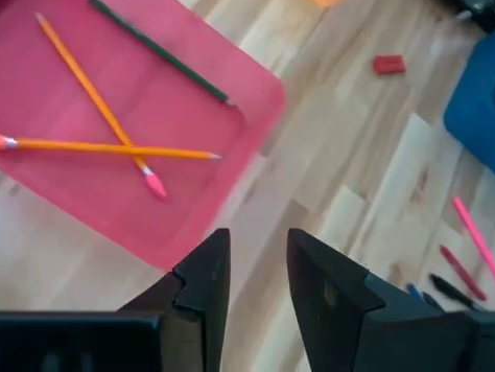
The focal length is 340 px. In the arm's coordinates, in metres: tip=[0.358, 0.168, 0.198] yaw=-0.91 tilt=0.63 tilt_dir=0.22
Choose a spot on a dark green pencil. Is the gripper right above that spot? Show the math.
Dark green pencil: pixel (222, 96)
Going straight down, the gripper lands at: (175, 254)
Offset right in the image ≈ 0.040 m
Offset up in the image ≈ 0.156 m
Image right, in the arm's axes = (cos(yaw), sin(yaw)) = (cos(-0.91), sin(-0.91)) = (0.614, -0.790)
Image up, in the arm's axes = (-sin(yaw), cos(yaw)) = (0.790, 0.614)
Move = offset right · image right + offset up · image up = 0.040 · (0.614, -0.790) + 0.156 · (0.790, 0.614) = (0.148, 0.064) m
New position = tip + move = (0.358, 0.168) + (0.148, 0.064) = (0.506, 0.232) m
Length of the move = √(0.148² + 0.064²) = 0.161 m
Lined up (within 0.02 m)? 0.161 ≥ 0.02, so no
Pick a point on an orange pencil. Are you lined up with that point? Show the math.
Orange pencil: pixel (155, 184)
Going straight down, the gripper lands at: (175, 254)
Offset right in the image ≈ -0.022 m
Offset up in the image ≈ 0.061 m
Image right, in the arm's axes = (cos(yaw), sin(yaw)) = (cos(-0.91), sin(-0.91)) = (0.614, -0.790)
Image up, in the arm's axes = (-sin(yaw), cos(yaw)) = (0.790, 0.614)
Move = offset right · image right + offset up · image up = -0.022 · (0.614, -0.790) + 0.061 · (0.790, 0.614) = (0.035, 0.055) m
New position = tip + move = (0.358, 0.168) + (0.035, 0.055) = (0.393, 0.223) m
Length of the move = √(0.035² + 0.055²) = 0.065 m
Lined up (within 0.02 m)? 0.065 ≥ 0.02, so no
